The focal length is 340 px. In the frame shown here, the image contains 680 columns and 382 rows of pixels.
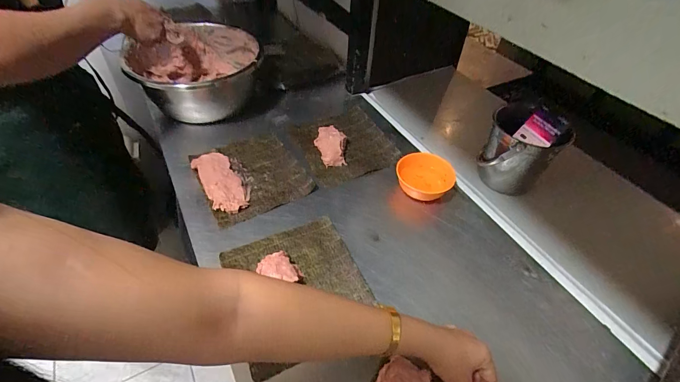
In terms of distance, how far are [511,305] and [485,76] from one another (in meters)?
0.805

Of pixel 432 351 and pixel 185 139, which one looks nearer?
pixel 432 351

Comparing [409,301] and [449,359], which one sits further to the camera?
[409,301]

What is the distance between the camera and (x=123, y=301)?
20.9 centimetres

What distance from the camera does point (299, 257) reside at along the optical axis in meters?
0.538

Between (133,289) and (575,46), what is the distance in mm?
572

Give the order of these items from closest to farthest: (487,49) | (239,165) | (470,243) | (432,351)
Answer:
(432,351) < (470,243) < (239,165) < (487,49)

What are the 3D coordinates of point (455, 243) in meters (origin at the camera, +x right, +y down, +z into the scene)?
(0.191, 0.087, 0.564)

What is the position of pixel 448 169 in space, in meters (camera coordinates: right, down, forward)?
(0.201, -0.041, 0.633)

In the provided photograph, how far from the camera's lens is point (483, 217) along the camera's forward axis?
23.98 inches

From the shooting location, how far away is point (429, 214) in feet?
2.019

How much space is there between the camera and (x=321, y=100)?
0.884 meters

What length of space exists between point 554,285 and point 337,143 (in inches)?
17.35

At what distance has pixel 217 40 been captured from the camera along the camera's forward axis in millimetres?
837

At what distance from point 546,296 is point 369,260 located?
0.263 metres

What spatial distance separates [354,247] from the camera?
1.841 feet

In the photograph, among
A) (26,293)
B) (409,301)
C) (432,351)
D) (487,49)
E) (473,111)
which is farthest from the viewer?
(473,111)

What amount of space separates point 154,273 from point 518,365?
451mm

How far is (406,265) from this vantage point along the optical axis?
0.537 meters

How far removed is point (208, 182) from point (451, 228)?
444mm

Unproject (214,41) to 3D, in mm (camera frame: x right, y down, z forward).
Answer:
(-311, -369, 842)

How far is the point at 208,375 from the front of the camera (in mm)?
1136

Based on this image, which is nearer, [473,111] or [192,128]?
[192,128]
